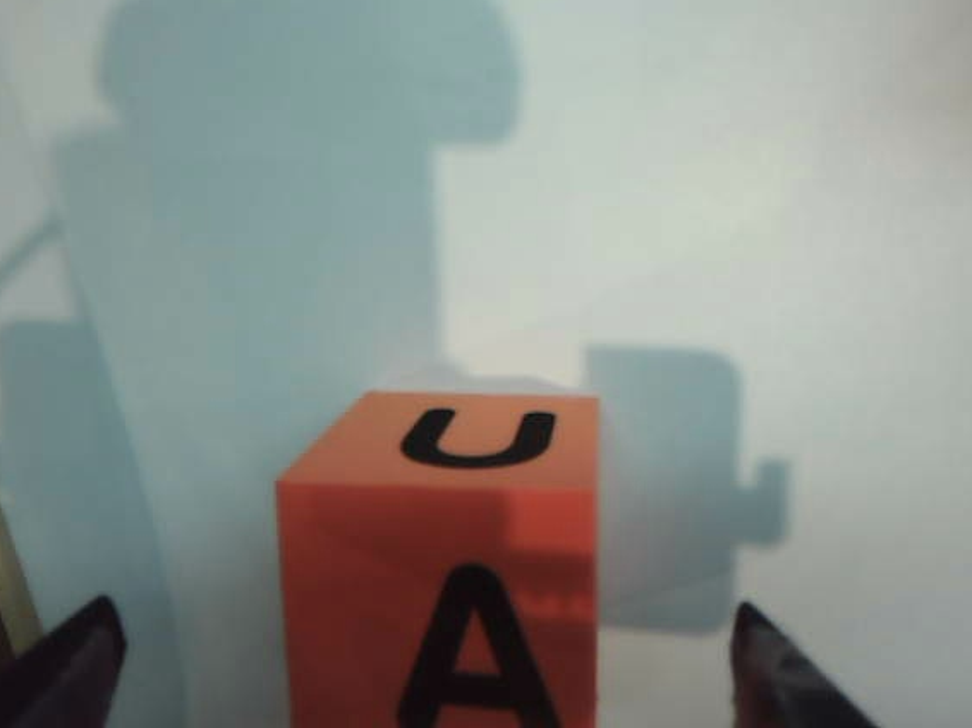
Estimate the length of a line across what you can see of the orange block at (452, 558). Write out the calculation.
True size ~ 5.1 cm
Endpoints: (280, 558), (595, 558)
Apparent size = 595 - 280 = 315 px
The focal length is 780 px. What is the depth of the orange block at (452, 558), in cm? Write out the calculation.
Depth = focal length * true size / apparent size = 780 * 5.1 / 315 = 12.6 cm
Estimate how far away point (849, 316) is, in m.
0.16
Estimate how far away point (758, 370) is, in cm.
16.1
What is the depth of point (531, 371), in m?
0.17
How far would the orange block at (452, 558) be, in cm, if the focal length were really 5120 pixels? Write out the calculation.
Depth = focal length * true size / apparent size = 5120 * 5.1 / 315 = 82.9 cm
